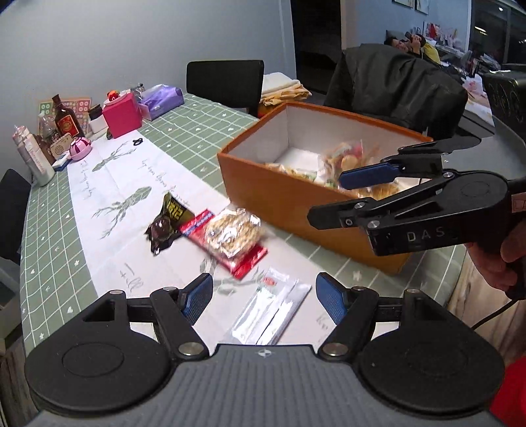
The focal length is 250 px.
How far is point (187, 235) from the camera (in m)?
0.387
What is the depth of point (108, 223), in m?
0.442
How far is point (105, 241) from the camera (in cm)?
41.1
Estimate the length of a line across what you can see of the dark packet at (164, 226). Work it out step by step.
True span ≈ 5.2 cm
Edge pixels: (154, 219), (180, 236)
Apparent span = sqrt((180 - 154)^2 + (236 - 219)^2) = 31 px
